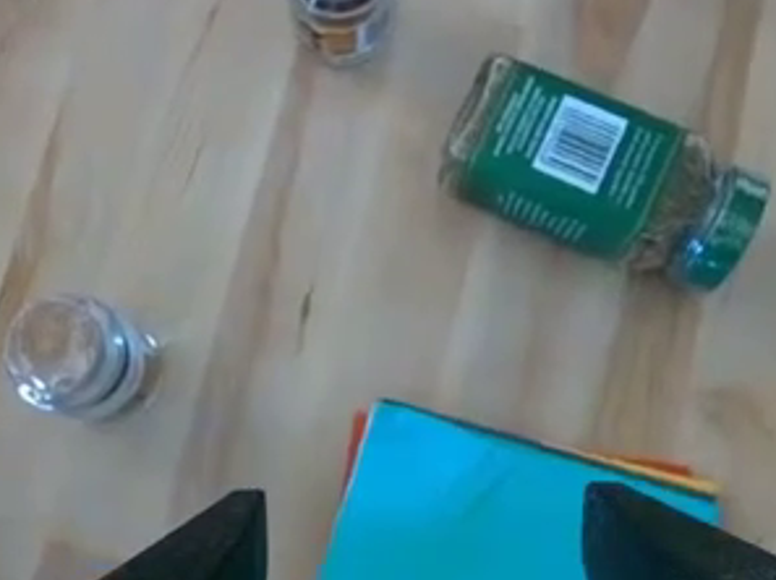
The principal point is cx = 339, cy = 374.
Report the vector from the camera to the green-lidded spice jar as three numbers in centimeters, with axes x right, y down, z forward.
(7.8, -7.2, 28.6)
